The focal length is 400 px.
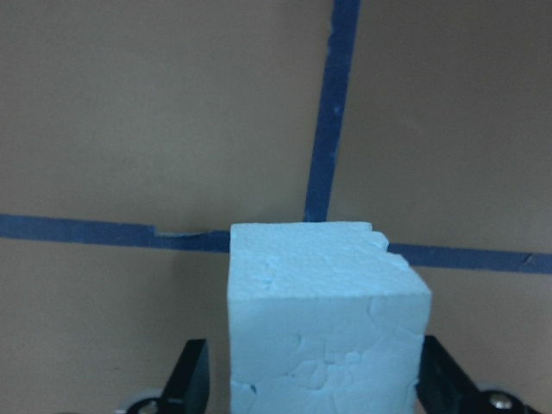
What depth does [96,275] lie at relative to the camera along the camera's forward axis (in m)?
0.163

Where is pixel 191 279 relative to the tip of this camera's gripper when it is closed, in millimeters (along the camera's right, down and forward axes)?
(-49, -28, 8)

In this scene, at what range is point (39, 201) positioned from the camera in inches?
6.00

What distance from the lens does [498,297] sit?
18.5cm

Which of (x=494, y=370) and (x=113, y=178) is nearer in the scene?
(x=113, y=178)

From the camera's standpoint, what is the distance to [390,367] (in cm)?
11.8

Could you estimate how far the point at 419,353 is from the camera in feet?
0.382

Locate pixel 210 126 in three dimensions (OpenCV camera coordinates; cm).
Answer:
(-2.6, -3.1, 15.0)

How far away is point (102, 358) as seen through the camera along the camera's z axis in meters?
0.175

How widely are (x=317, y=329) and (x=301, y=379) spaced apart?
0.055 feet

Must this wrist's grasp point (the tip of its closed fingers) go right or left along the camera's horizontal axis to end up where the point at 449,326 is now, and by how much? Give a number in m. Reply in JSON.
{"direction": "right", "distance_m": 0.068}

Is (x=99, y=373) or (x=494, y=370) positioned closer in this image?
(x=99, y=373)

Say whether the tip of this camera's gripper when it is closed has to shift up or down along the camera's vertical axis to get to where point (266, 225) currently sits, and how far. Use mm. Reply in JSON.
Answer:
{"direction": "up", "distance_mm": 51}

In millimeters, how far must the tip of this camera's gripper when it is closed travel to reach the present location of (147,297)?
71

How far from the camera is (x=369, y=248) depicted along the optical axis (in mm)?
135

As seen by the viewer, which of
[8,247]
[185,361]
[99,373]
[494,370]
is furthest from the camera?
[494,370]

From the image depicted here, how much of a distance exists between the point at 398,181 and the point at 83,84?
0.410 ft

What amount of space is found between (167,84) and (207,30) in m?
0.024

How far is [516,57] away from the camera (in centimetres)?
15.4

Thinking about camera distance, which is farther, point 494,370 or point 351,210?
point 494,370

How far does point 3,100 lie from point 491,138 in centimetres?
18.5

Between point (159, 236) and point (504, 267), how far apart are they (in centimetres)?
15.2

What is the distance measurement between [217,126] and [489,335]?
15.9 cm

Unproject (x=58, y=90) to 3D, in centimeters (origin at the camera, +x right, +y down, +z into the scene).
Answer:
(-7.8, -4.2, 14.2)

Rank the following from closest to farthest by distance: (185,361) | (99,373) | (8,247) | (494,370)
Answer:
(185,361)
(8,247)
(99,373)
(494,370)

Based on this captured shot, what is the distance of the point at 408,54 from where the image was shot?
5.90 inches

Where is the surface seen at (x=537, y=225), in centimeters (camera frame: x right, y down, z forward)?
(11.4, 0.7, 17.6)
